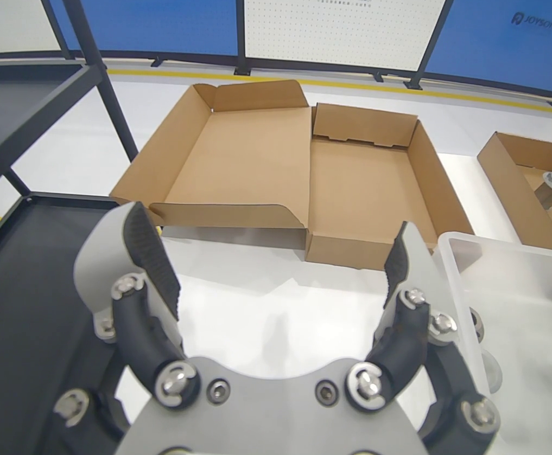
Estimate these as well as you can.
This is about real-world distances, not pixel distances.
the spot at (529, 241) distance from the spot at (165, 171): 573 millimetres.
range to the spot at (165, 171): 382 millimetres.
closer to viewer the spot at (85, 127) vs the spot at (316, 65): The spot at (85, 127).
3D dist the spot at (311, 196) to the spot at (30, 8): 2372 millimetres.
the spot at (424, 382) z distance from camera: 287 millimetres.
